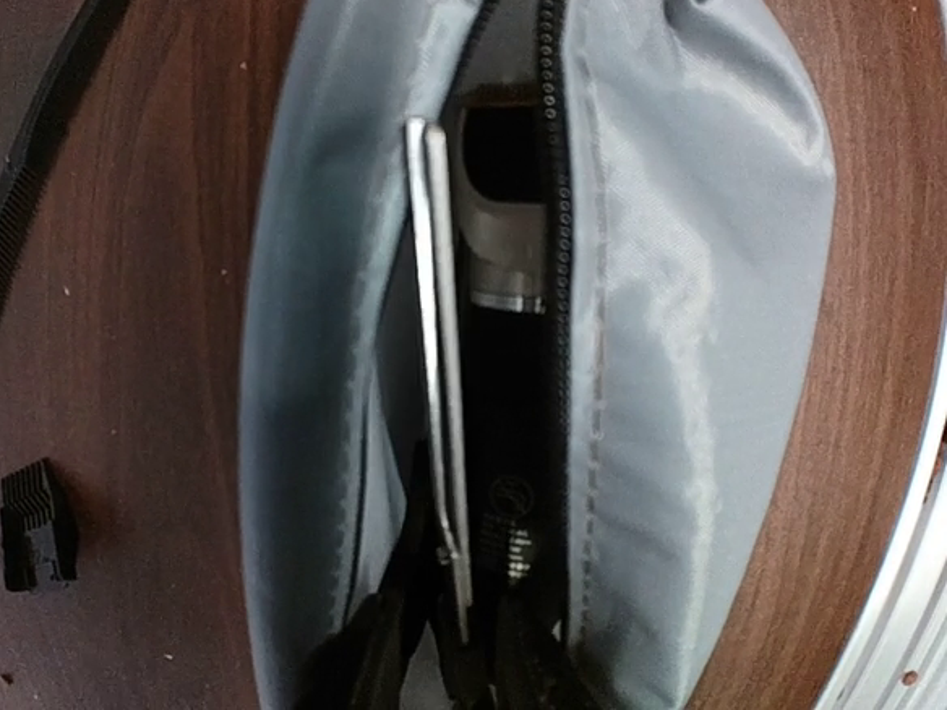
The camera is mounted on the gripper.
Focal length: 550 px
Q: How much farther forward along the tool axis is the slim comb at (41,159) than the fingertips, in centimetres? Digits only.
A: 11.0
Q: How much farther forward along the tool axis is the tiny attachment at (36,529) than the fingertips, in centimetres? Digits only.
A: 6.6
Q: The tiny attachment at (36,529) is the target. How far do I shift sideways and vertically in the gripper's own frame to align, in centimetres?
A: left by 17.7, down by 6.4
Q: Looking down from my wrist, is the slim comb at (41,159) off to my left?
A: Yes.
